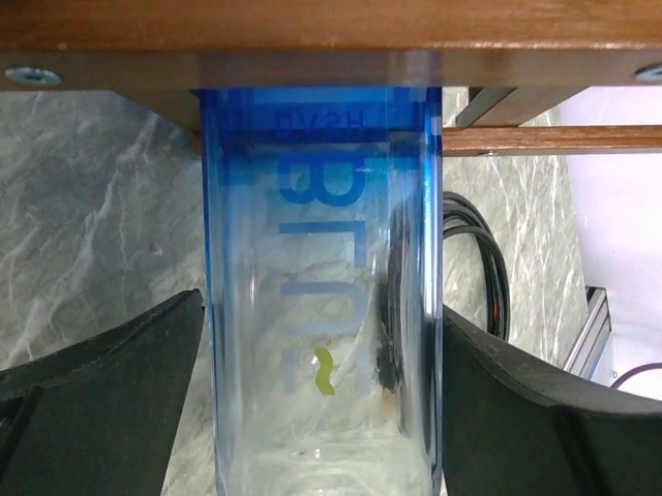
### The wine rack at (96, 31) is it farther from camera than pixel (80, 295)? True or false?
False.

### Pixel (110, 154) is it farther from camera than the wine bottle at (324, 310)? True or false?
True.

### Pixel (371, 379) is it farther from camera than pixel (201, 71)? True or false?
True.

